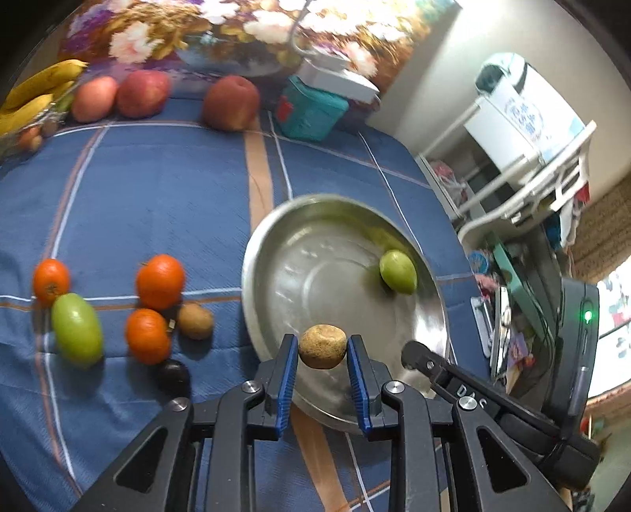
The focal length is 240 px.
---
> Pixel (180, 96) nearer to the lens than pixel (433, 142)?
yes
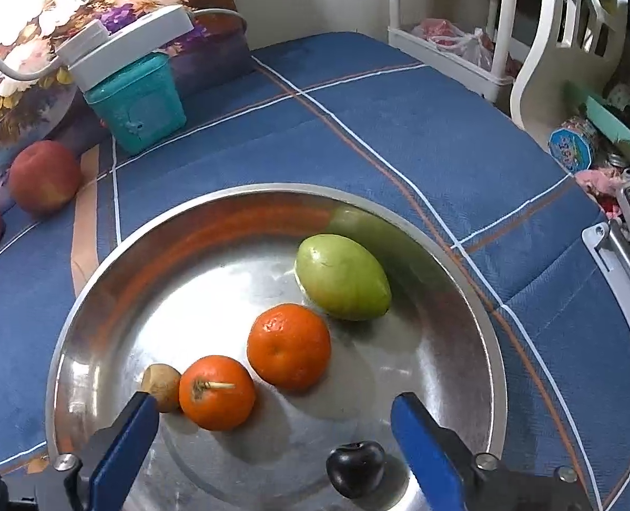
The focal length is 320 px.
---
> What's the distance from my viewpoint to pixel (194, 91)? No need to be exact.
Somewhere near 328 mm.
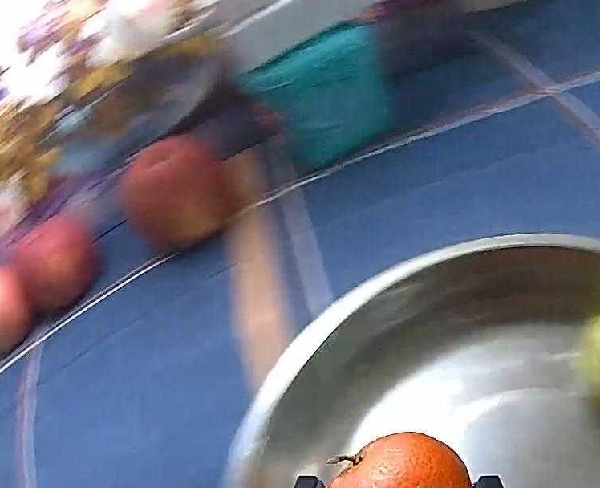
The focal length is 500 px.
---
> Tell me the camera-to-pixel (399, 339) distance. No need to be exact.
213 mm from the camera.
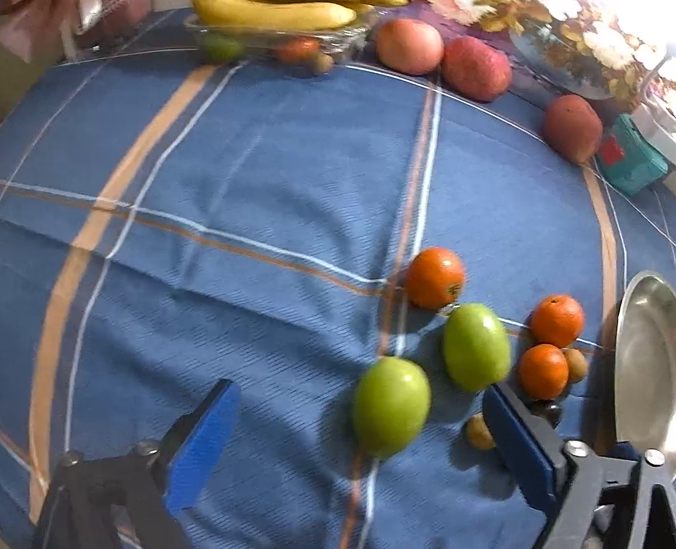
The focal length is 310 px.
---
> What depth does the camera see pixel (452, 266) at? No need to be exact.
Roughly 165 mm.
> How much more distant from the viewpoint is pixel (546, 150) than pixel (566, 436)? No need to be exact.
103 mm.
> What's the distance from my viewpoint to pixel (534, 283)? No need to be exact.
About 202 mm.
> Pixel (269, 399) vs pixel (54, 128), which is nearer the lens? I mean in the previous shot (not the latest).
It's pixel (269, 399).
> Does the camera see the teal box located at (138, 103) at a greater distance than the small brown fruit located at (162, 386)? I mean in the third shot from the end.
yes
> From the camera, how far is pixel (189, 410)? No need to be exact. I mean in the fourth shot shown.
I'd estimate 147 mm.
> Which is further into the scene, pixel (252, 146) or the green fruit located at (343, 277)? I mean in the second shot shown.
Pixel (252, 146), it's more distant.
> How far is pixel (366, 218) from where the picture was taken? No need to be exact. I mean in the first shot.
Depth: 271 mm.
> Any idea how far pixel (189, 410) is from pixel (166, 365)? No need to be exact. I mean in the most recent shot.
~29 mm
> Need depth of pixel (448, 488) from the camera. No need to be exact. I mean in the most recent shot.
I'd estimate 145 mm.
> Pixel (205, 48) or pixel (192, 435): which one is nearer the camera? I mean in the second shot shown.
Pixel (192, 435) is nearer the lens.
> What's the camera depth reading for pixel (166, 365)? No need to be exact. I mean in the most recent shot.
Somewhere near 154 mm.
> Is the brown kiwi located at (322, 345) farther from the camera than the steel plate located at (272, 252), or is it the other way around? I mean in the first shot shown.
The steel plate is further away.
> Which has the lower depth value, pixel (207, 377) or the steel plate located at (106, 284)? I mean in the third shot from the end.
That would be pixel (207, 377).
